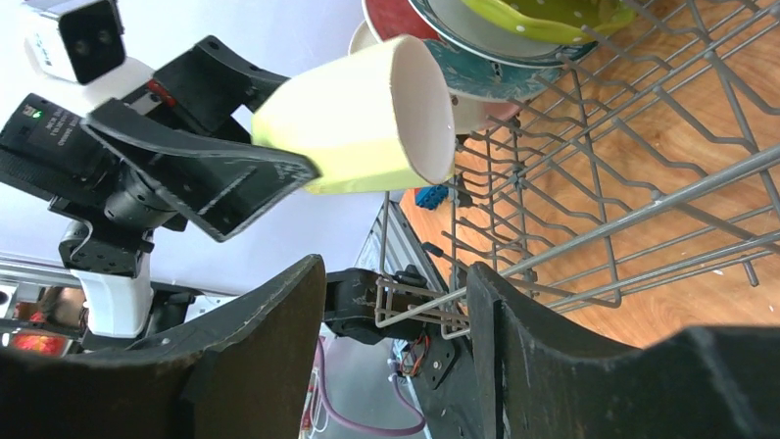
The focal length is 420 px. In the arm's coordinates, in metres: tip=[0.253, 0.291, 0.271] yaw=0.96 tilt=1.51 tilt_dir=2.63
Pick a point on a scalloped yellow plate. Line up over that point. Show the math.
Scalloped yellow plate: pixel (541, 13)
Where the gripper would land: (754, 360)
Offset right in the image ≈ 0.012 m, after correcting for the viewing angle (in raw pixels, the point is left of the landing spot)
Offset up in the image ≈ 0.239 m
Image right, in the arm's axes = (cos(yaw), sin(yaw)) = (cos(0.96), sin(0.96)) = (0.574, 0.819)
Image up, in the arm's axes = (-sin(yaw), cos(yaw)) = (-0.819, 0.574)
Move = offset right * image right + offset up * image up = 0.012 * (0.574, 0.819) + 0.239 * (-0.819, 0.574) = (-0.189, 0.147) m
Target = tip + move = (0.253, 0.291) + (-0.189, 0.147) = (0.064, 0.438) m
Length of the move = sqrt((-0.189)^2 + 0.147^2) = 0.239 m
Lined up already (within 0.02 m)? 0.239 >= 0.02, so no
